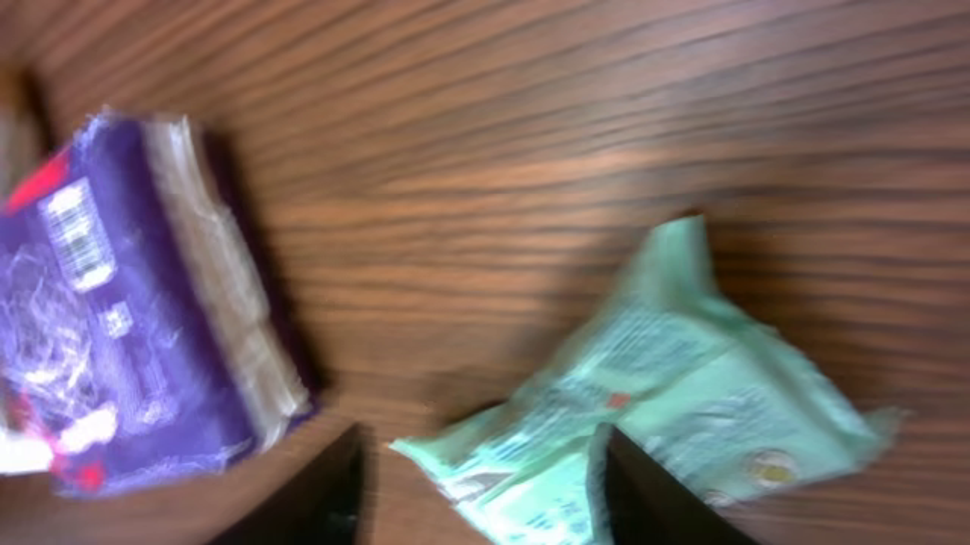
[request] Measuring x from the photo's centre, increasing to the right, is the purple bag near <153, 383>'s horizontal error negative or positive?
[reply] Negative.
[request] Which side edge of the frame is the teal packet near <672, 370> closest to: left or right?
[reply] Right.
